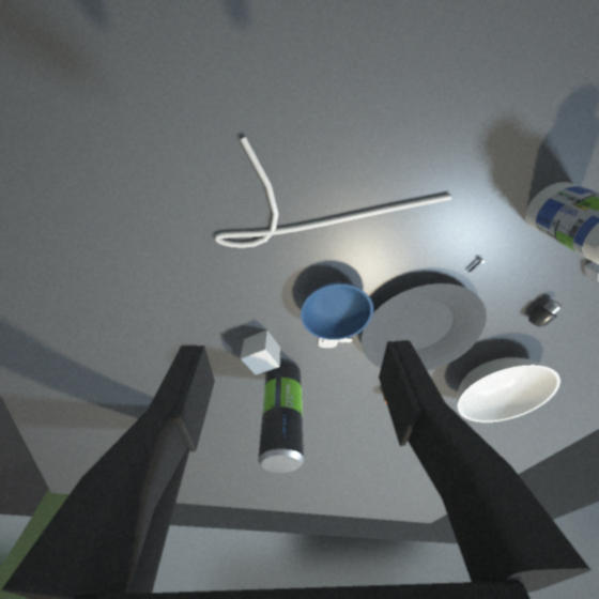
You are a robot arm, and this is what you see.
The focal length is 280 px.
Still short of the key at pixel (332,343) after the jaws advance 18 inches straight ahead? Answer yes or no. no
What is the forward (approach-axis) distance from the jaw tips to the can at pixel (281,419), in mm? 102
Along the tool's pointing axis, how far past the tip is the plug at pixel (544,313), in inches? 7.1
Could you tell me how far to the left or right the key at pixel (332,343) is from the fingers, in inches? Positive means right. 2.0
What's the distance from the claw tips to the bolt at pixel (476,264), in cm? 29.0
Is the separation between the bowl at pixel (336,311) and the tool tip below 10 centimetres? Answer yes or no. no
